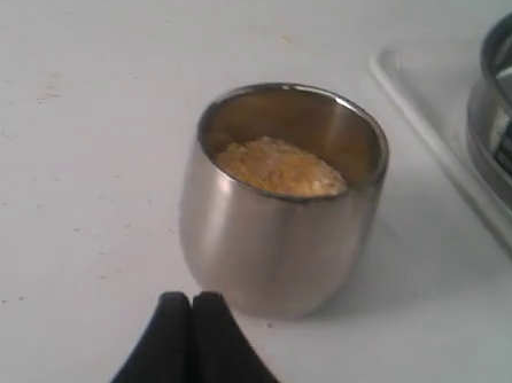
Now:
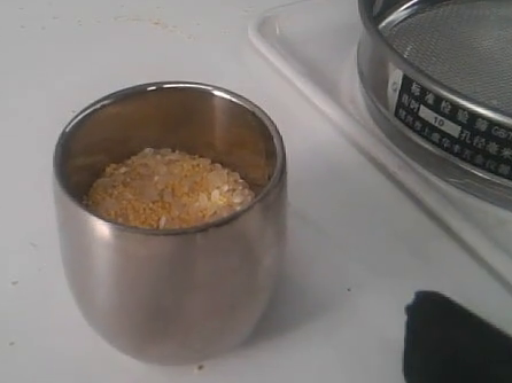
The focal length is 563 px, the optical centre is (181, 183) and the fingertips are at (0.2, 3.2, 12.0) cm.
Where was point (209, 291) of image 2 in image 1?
[297, 256]
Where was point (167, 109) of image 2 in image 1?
[292, 108]
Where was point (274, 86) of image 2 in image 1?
[385, 112]
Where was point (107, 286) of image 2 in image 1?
[216, 233]
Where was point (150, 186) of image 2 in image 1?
[262, 167]
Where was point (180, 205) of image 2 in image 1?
[284, 187]
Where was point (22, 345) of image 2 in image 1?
[128, 275]
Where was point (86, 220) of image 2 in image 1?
[214, 174]
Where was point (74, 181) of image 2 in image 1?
[205, 147]
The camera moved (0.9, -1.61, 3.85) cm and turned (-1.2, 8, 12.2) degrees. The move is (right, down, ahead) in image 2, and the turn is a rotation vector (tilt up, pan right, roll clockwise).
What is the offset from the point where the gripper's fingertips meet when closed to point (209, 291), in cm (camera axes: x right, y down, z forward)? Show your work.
Match in image 1: (297, 256)
Lens distortion: small
Corrected for the turn = (297, 256) rotated by (1.2, -8, -12.2) degrees = (228, 225)
Shift in y = 225 − 291 = -66 px
Pixels from centre = 225 − 183 = 42 px
Depth = (focal length × move down − pixels from centre × move ahead) / shift = (563 × (-1.61) − 42 × 3.85) / (-66) = (-906.43 − 161.7) / (-66) = -1068.13 / (-66) = 16.2 cm
Right of the camera = (x − centre x) × depth / focal length = (209 − 181) × 16.2 / 563 = 0.8 cm
Down from the camera = (y − centre y) × depth / focal length = (291 − 183) × 16.2 / 563 = 3.1 cm
Offset = (right, down, depth) − fingertips = (0.8, 3.1, 16.2) − (0.2, 3.2, 12.0) = (0.6, -0.1, 4.2) cm
Between the fingers? no
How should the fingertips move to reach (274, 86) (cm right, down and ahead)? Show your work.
Match in image 1: (385, 112)
Lens distortion: small
Corrected for the turn = (385, 112) rotated by (1.2, -8, -12.2) degrees = (281, 71)
Shift in y = 71 − 86 = -15 px
Pixels from centre = 71 − 183 = -112 px
Depth = (focal length × move down − pixels from centre × move ahead) / shift = (563 × (-1.61) − (-112) × 3.85) / (-15) = (-906.43 − (-431.2)) / (-15) = -475.23 / (-15) = 31.7 cm
Right of the camera = (x − centre x) × depth / focal length = (274 − 181) × 31.7 / 563 = 5.2 cm
Down from the camera = (y − centre y) × depth / focal length = (86 − 183) × 31.7 / 563 = -5.5 cm
Offset = (right, down, depth) − fingertips = (5.2, -5.5, 31.7) − (0.2, 3.2, 12.0) = (5.0, -8.7, 19.7) cm
Between the fingers? no
